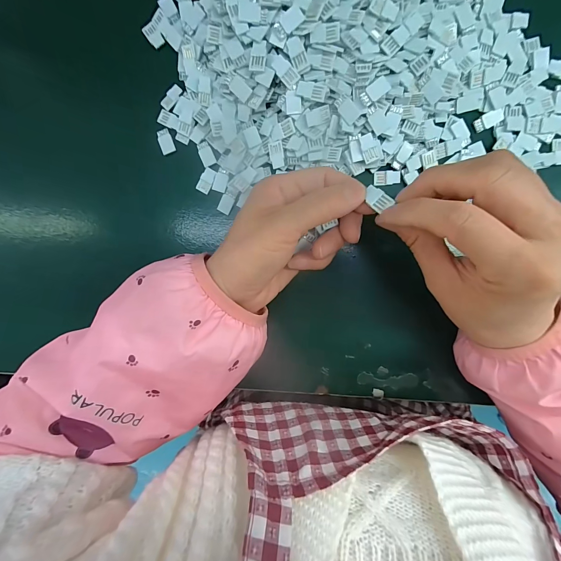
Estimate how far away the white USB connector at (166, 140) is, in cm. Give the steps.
Edge pixels: (160, 130), (170, 154)
True span ~ 2.2 cm
Span in pixels = sqrt((170 - 160)**2 + (154 - 130)**2) = 26 px
Focal length ~ 290 px
Distance = focal length * true span / span in pixels = 290 * 2.2 / 26 = 24.5 cm
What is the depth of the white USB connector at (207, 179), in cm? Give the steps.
Edge pixels: (211, 169), (201, 192)
True span ~ 2.2 cm
Span in pixels = sqrt((211 - 201)**2 + (192 - 169)**2) = 25 px
Distance = focal length * true span / span in pixels = 290 * 2.2 / 25 = 25.5 cm
